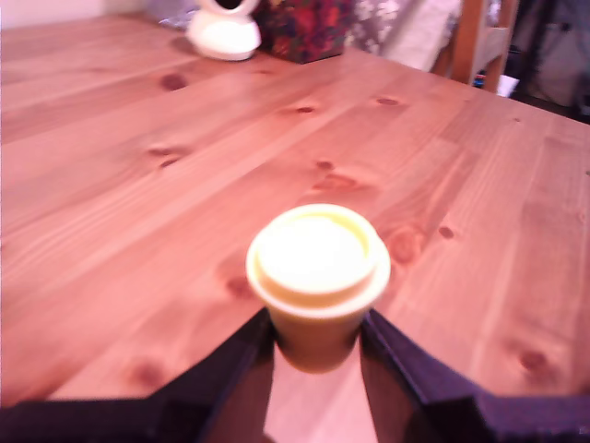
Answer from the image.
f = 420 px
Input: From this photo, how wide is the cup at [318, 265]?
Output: 1.3 inches
